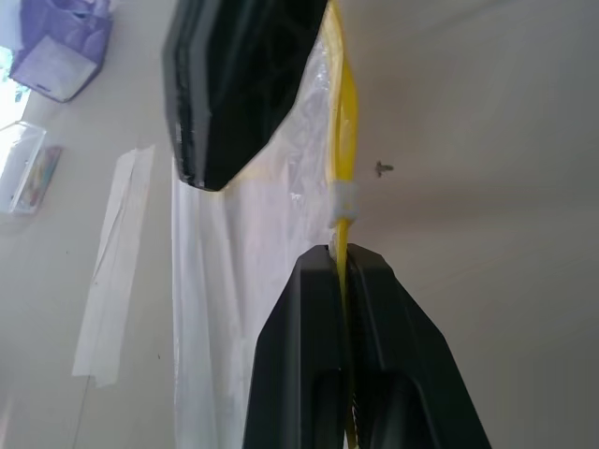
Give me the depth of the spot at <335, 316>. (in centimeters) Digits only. 6.6
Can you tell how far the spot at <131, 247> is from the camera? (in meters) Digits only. 0.252
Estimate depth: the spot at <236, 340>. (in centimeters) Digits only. 17.0
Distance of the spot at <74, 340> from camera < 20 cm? Nope
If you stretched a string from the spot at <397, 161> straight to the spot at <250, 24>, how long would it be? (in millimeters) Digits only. 96
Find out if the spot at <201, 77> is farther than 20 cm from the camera Nope
